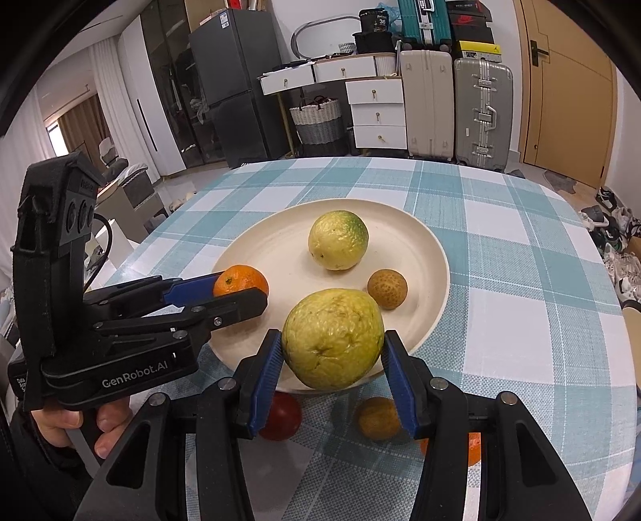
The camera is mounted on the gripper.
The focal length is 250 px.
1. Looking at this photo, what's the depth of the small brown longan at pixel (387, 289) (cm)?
About 17.7 cm from the camera.
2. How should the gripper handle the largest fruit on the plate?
It should open its jaws wide, close them gently around the middle of the fruit, and lift slowly to avoid bruising it.
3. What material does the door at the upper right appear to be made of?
The door appears to be made of wood or a wood-like laminate.
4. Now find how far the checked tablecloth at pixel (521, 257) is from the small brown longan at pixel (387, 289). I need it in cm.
My estimate is 16.6 cm.
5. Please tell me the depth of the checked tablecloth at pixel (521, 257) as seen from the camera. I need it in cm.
About 20.4 cm from the camera.
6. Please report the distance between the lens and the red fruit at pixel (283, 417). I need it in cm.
Approximately 12.2 cm.
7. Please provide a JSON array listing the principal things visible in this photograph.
["plate", "large yellow-green fruit", "smaller yellow-green fruit", "orange citrus fruits", "round brown fruits", "round red item", "checked tablecloth", "black gripper devices", "hand", "suitcases", "white drawers", "dark refrigerator", "laundry basket", "door", "shoes", "curtains"]
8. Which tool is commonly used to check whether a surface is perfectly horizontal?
A spirit level
